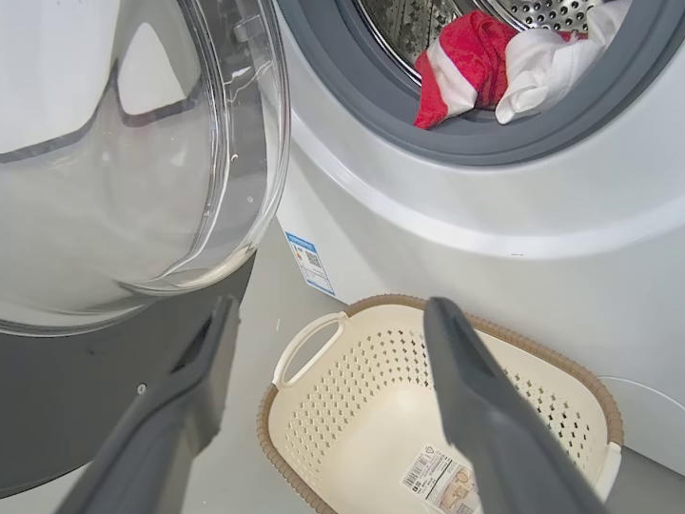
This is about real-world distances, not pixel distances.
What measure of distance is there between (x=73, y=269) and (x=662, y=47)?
0.329 metres

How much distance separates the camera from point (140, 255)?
0.765 ft

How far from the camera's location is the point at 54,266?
0.212m

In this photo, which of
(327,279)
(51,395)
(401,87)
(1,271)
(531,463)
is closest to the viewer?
(531,463)

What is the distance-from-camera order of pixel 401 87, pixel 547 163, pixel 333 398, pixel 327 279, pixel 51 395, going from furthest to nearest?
pixel 327 279, pixel 333 398, pixel 401 87, pixel 547 163, pixel 51 395

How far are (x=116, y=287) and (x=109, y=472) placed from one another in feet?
0.642

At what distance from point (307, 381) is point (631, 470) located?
1.135ft

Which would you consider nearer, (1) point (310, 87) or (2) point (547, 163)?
(2) point (547, 163)

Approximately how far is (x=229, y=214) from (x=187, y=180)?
0.040 meters

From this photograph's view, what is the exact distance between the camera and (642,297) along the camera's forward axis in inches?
13.61

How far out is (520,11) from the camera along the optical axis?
65.6 centimetres

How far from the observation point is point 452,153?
1.350 ft

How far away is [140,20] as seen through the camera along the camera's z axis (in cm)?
23.3

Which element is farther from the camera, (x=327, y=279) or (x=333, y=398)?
(x=327, y=279)

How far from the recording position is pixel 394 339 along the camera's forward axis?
1.881ft

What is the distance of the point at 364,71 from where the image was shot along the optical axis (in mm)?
463

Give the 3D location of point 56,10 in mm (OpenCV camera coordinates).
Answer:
(-125, -107, 196)

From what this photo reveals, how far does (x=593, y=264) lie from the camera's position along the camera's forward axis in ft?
1.171

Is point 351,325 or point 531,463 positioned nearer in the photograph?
point 531,463

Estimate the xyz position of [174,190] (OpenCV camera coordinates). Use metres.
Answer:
(-0.095, -0.037, 0.258)

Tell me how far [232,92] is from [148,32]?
0.072 metres

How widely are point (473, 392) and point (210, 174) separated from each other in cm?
24.3

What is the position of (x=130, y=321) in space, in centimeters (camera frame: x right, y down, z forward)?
(-14.2, 4.3, 30.1)
